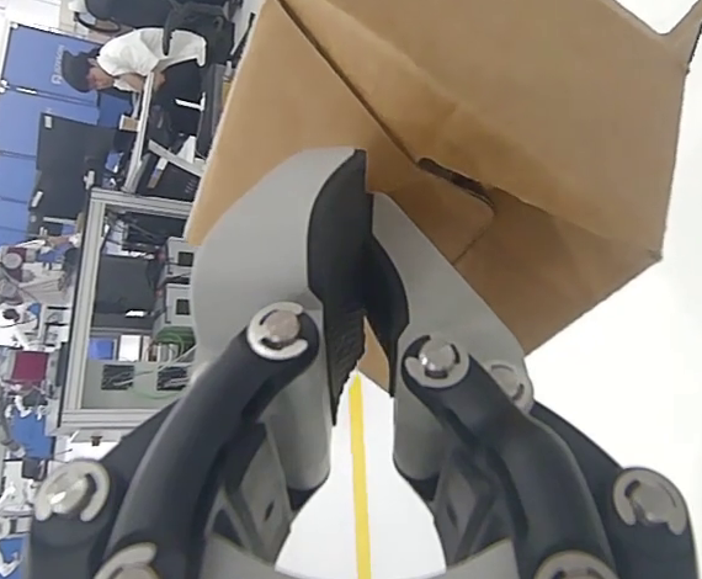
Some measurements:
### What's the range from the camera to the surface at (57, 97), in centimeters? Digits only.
678.2

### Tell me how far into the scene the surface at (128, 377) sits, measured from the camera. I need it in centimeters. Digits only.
310.4

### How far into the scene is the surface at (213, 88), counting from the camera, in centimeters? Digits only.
309.4

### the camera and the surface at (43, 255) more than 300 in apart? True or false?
False.

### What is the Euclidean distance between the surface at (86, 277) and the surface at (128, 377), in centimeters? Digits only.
55.4

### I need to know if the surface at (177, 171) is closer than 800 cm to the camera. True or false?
True.

